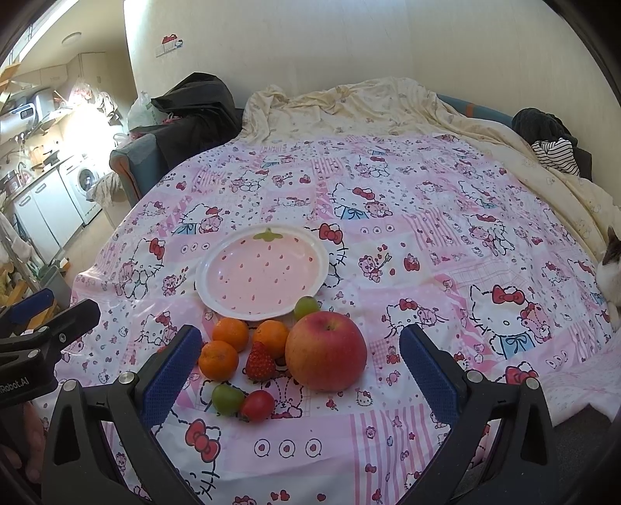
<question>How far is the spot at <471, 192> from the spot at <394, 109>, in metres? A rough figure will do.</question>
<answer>1.00 metres</answer>
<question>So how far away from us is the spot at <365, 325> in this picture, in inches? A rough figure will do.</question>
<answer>10 inches</answer>
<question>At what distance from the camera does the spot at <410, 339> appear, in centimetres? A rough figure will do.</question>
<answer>10 centimetres</answer>
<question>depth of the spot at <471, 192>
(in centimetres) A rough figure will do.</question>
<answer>46 centimetres</answer>
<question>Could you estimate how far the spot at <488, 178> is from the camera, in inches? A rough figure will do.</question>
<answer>20 inches</answer>
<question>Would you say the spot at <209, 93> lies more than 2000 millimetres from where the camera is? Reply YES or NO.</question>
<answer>NO</answer>
